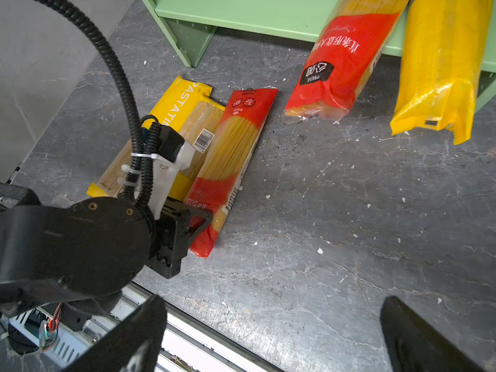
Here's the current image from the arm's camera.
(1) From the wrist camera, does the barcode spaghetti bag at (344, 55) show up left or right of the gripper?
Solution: Right.
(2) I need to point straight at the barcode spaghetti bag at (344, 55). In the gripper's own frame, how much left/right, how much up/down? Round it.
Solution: Right: 7 cm / up: 9 cm.
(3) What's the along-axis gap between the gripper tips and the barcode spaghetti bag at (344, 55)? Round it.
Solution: 19 cm.
